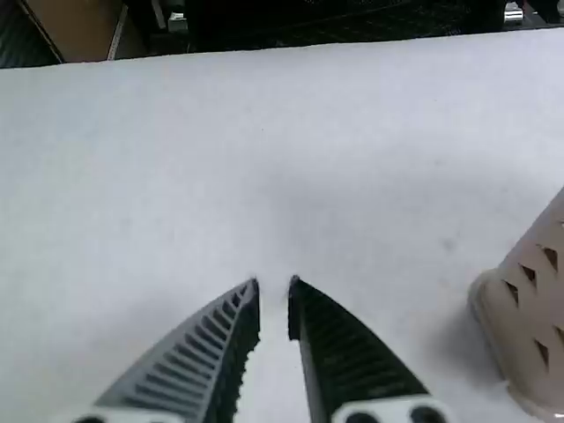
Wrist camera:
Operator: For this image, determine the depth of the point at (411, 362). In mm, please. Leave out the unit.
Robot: 192
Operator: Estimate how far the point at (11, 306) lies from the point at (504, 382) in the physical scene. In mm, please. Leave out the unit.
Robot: 251
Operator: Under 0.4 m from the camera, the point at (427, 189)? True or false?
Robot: true
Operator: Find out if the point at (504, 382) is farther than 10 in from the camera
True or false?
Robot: false
